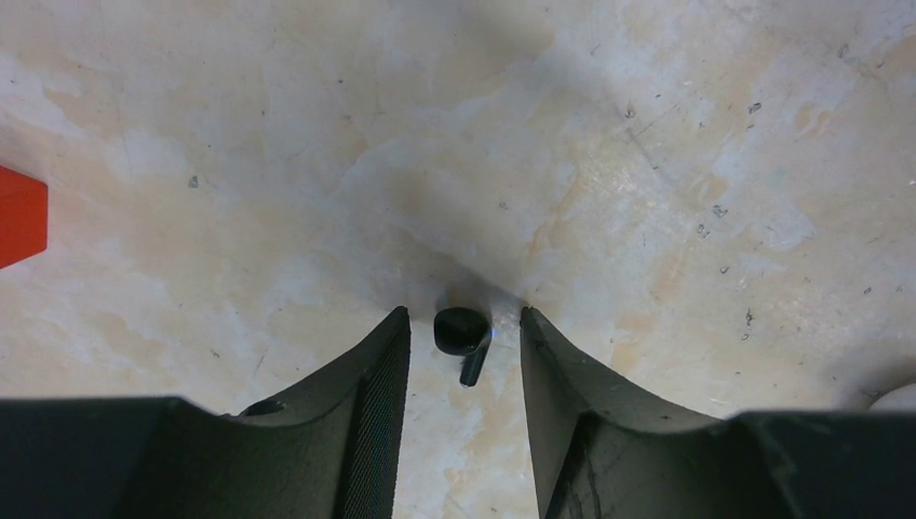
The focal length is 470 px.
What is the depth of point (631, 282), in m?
0.14
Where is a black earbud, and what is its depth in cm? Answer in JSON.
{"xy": [462, 335], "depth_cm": 14.8}
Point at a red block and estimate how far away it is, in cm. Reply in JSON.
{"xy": [19, 215], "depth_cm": 14.0}
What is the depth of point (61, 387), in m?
0.18
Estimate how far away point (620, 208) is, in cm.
13.5
